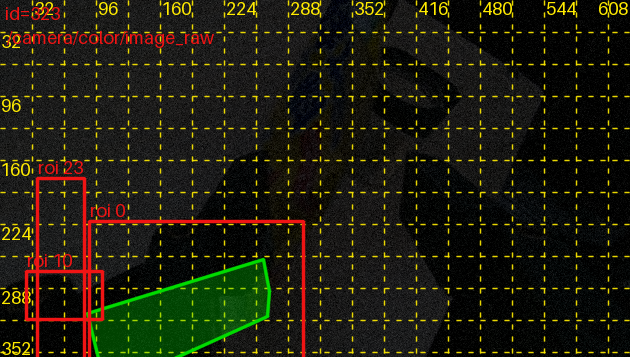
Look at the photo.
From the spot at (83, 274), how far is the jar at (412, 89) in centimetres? Somewhere around 25.0 centimetres.
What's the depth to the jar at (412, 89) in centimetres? Estimated at 25.3 centimetres.
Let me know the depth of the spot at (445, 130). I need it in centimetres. Approximately 36.5 centimetres.
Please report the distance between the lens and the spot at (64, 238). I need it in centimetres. 18.5 centimetres or so.
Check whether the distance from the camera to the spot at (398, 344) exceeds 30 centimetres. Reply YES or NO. NO
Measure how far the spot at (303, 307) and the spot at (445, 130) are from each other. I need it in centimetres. Around 26.2 centimetres, point to point.
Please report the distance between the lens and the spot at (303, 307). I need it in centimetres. About 20.2 centimetres from the camera.
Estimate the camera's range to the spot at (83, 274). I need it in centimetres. Roughly 17.7 centimetres from the viewpoint.
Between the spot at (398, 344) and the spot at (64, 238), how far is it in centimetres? The distance is about 21.2 centimetres.
